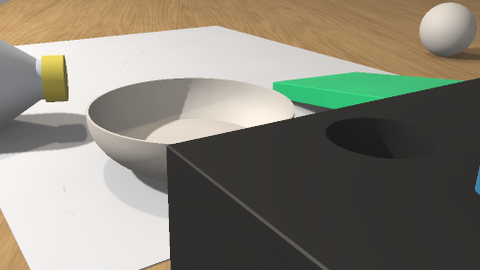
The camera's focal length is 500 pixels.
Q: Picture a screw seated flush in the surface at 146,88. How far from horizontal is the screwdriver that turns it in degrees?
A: about 7°
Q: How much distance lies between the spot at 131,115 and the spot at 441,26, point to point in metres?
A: about 0.362 meters
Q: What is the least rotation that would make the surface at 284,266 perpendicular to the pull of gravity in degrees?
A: about 90°
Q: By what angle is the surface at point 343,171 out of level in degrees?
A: about 0°
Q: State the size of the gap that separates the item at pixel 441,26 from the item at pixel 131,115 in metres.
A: about 0.295 meters
